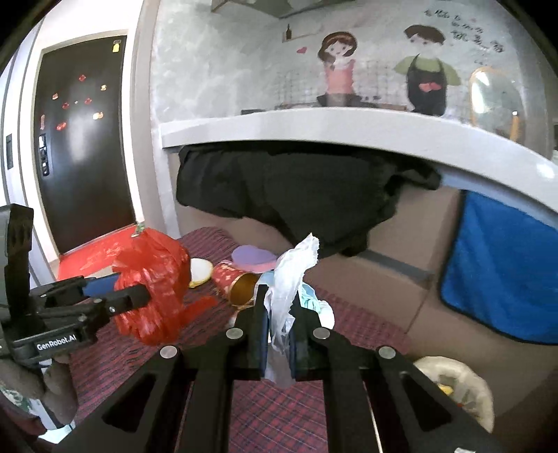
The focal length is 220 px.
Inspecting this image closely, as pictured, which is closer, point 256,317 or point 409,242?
point 256,317

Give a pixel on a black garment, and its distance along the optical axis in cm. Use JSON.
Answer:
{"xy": [286, 199], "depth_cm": 35.1}

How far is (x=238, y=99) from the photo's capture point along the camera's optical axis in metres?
0.915

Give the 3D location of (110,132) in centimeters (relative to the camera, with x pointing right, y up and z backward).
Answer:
(-164.1, 101.5, -143.5)

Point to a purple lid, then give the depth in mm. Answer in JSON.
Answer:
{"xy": [253, 258], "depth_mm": 478}

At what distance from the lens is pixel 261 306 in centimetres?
9.4

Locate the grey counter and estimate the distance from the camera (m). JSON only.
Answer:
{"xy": [349, 129], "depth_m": 0.254}

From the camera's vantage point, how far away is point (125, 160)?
163.4 centimetres

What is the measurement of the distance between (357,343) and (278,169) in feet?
1.071

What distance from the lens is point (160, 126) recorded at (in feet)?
2.279

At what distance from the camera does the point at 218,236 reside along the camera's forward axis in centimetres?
59.1

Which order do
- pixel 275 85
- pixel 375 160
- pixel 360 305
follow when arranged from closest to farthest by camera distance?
pixel 375 160 < pixel 360 305 < pixel 275 85

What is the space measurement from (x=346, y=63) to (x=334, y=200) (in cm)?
80.1

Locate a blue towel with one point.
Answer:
(502, 268)

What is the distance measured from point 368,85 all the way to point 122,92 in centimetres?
212.6

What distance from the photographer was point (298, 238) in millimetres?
349

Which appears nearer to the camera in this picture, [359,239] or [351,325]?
[359,239]

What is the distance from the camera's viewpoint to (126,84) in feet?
4.235

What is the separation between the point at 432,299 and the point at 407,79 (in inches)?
30.75

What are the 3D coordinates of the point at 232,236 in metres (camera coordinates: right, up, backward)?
(-0.128, -0.001, -0.601)

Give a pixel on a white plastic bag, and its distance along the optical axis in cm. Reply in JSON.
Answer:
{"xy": [289, 279], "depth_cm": 9.9}

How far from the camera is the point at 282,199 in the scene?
1.164 feet
